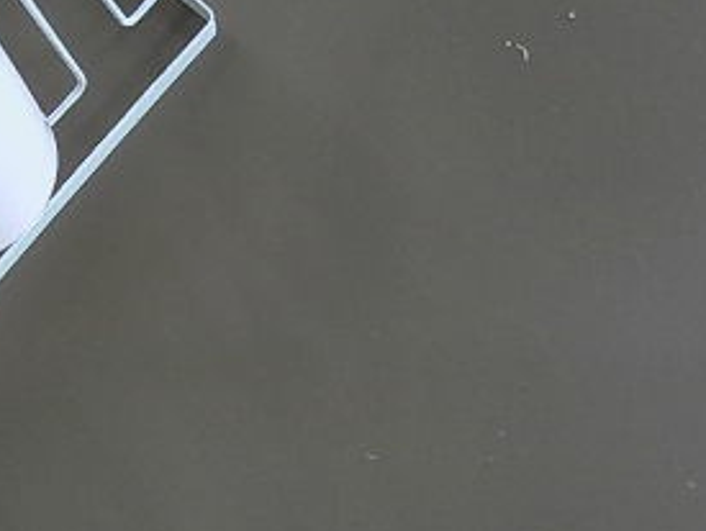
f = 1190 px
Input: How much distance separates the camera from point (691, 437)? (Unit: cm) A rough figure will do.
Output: 48 centimeters
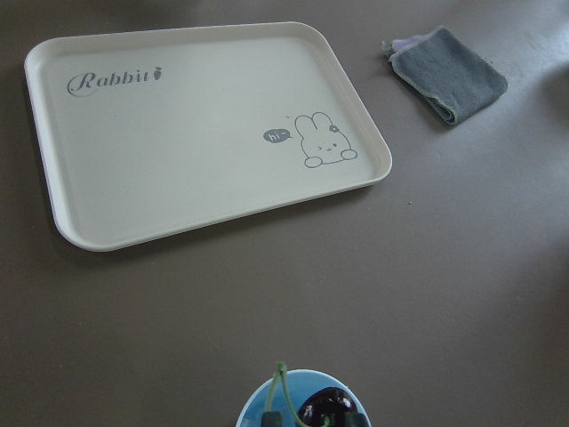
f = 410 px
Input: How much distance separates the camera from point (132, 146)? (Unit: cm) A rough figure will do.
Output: 36 centimeters
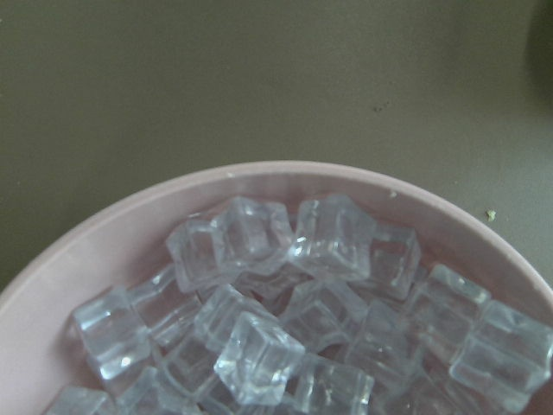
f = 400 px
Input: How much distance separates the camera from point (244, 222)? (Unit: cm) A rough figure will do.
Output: 14 centimeters
